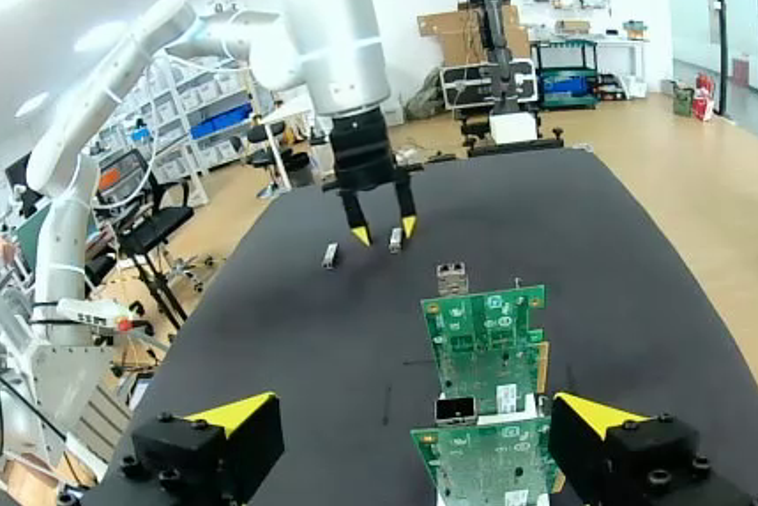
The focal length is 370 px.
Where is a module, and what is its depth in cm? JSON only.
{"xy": [490, 352], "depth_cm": 21.4}
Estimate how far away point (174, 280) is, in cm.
216.7
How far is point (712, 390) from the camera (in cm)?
24.4
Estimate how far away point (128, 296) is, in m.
2.158
